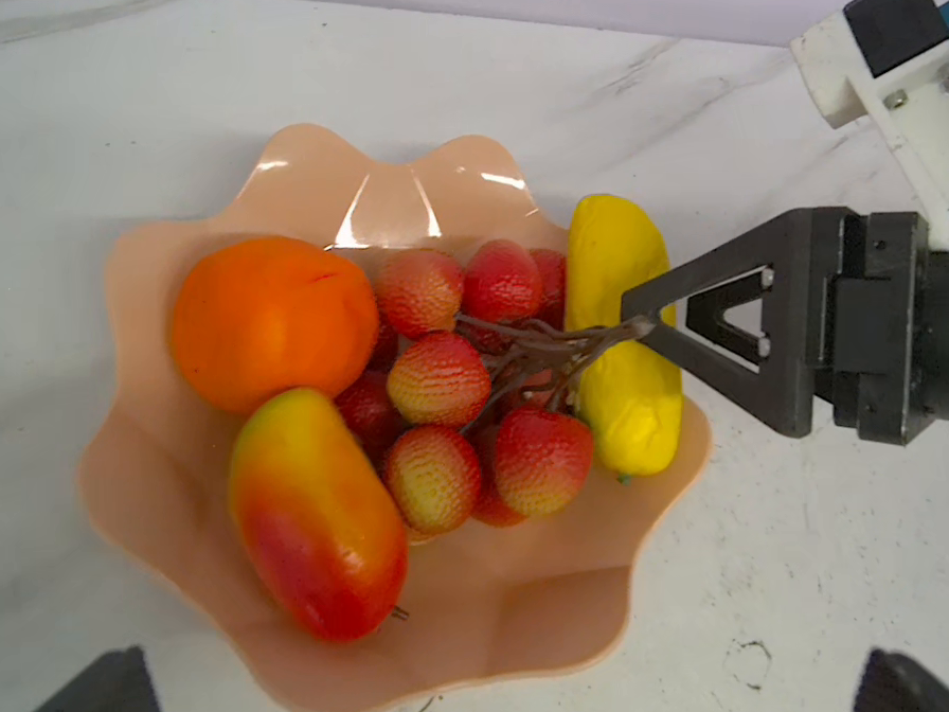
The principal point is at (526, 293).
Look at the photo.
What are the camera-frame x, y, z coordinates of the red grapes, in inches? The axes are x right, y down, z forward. [-1.0, 1.3, 10.9]
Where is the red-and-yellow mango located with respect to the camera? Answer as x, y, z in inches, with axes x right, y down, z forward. [-2.5, 2.7, 9.1]
